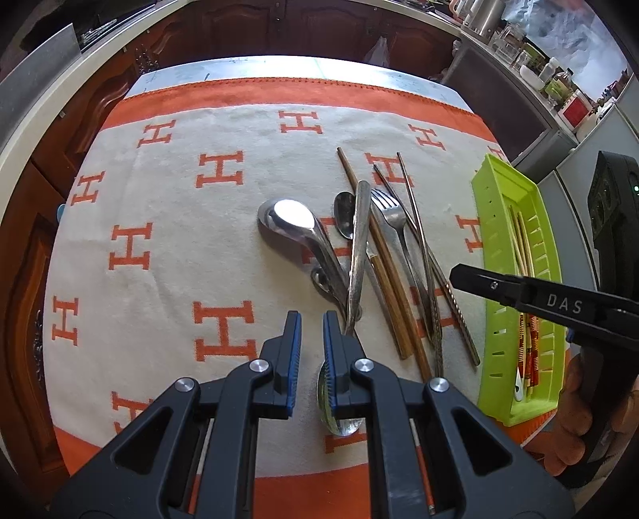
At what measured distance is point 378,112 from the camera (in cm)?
28.9

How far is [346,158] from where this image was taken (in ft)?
0.797

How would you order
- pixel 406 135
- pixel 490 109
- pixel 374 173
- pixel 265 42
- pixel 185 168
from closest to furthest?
pixel 185 168 < pixel 374 173 < pixel 406 135 < pixel 490 109 < pixel 265 42

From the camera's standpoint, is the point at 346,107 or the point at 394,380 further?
the point at 346,107

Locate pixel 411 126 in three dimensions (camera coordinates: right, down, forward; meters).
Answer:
(0.135, -0.172, 0.289)

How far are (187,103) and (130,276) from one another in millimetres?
235

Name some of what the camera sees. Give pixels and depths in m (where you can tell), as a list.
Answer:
- H-patterned cloth [168,224]: 0.187 m
- spoon [345,426]

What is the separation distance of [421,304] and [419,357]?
4.6 cm

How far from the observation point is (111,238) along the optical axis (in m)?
0.172

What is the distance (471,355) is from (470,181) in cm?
21.8

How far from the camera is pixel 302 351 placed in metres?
0.166

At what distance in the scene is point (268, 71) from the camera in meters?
0.307

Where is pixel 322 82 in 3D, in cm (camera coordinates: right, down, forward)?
(1.3, -24.8, 30.1)

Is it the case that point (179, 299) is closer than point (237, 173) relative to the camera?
Yes

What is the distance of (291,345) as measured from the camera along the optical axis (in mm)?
92

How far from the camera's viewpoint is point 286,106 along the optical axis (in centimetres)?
26.6

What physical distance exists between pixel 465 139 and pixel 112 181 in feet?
1.602

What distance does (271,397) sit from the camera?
6.8cm
